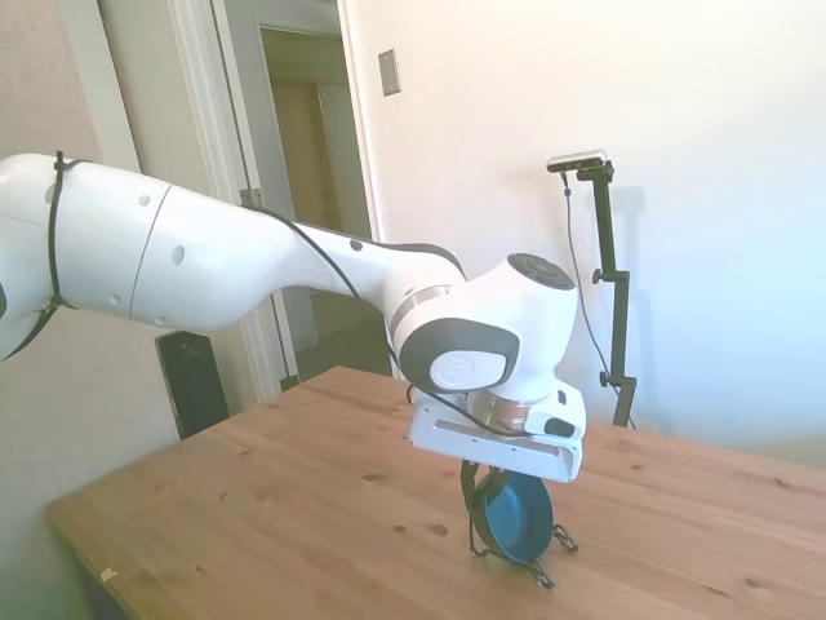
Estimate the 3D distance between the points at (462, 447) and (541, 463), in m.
0.09
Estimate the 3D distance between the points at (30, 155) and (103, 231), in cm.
7.7
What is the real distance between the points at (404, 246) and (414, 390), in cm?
16.3
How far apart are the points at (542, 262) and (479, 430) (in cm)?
20.6
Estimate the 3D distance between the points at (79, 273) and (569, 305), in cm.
38.7
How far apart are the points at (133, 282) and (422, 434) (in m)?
0.35
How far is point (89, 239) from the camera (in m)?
0.34
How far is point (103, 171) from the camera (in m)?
0.36
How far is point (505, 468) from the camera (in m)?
0.59
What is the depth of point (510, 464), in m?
0.58
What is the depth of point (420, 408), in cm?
57.0
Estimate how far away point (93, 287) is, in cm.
34.8
